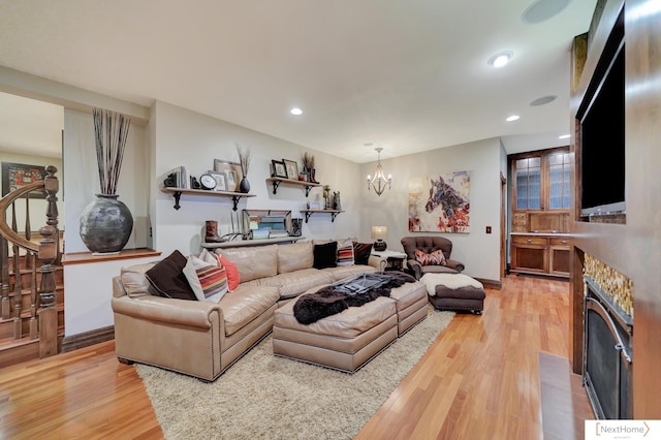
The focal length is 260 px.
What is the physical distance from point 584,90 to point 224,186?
3596mm

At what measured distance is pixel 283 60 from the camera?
2258 mm

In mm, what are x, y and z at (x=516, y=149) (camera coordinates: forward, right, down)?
(5328, 3817, -1449)

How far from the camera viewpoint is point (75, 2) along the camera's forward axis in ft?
5.44

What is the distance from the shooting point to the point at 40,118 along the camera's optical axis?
11.0 ft

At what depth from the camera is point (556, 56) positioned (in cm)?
220

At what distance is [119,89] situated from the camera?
9.10ft

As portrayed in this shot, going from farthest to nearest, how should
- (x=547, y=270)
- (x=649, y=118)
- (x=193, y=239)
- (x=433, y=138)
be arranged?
(x=547, y=270) → (x=433, y=138) → (x=193, y=239) → (x=649, y=118)

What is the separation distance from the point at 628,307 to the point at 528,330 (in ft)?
6.87

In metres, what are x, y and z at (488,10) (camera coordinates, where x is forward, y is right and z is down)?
(1.71, 1.04, -1.38)

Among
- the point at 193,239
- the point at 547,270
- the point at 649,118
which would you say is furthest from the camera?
the point at 547,270

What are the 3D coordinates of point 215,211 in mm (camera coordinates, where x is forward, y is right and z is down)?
(3615, -1600, -122)

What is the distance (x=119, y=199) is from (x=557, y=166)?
7.54 metres

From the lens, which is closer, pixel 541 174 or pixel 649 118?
pixel 649 118

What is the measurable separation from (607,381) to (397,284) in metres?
1.74

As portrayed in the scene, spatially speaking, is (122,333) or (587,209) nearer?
(587,209)

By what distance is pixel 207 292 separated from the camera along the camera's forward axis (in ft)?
7.61

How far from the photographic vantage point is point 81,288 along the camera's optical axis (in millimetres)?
2549

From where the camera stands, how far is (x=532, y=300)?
154 inches

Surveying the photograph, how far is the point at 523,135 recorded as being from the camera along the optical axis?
4387 mm

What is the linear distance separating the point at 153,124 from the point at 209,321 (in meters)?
2.53

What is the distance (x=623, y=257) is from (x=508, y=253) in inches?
222
